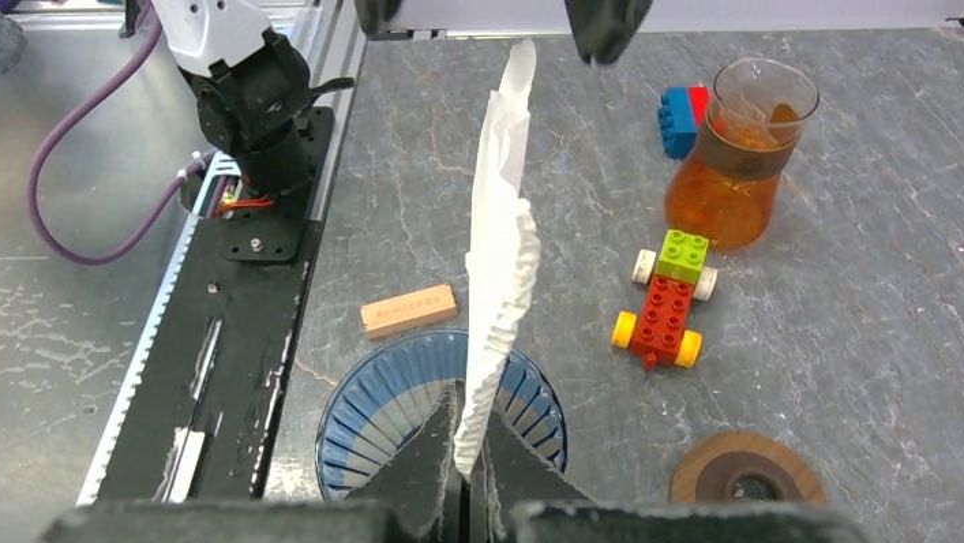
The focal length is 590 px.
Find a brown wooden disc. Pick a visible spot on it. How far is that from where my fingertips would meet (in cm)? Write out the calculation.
Where the fingertips would meet: pixel (468, 396), depth ≈ 15.0 cm
Brown wooden disc: pixel (739, 467), depth ≈ 39.2 cm
Forward = object depth - fingertip depth = 39.2 - 15.0 = 24.2 cm
Right of the fingertips ≈ 17.9 cm
Down from the fingertips ≈ 7.5 cm
Straight-line distance = sqrt(forward^2 + right^2 + down^2) = sqrt(24.2^2 + 17.9^2 + 7.5^2) = 31.0 cm
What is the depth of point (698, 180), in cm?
47.1
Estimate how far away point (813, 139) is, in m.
0.56
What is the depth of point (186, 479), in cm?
42.3
